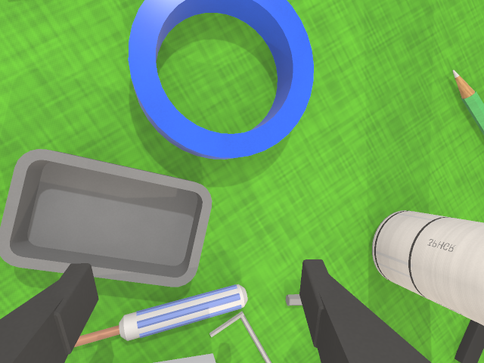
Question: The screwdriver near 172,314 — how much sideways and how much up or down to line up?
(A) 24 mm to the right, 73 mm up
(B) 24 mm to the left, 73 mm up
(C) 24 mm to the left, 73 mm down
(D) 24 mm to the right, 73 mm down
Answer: (C)

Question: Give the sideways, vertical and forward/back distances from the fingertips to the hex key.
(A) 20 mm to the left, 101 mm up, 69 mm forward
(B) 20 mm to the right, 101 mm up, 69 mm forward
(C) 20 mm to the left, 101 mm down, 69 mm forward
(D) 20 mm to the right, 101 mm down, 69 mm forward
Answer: (D)

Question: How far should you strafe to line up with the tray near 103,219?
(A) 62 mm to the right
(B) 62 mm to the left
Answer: (B)

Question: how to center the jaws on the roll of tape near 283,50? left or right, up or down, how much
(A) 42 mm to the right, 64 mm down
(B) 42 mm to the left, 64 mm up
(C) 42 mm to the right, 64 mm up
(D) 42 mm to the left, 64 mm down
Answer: (C)

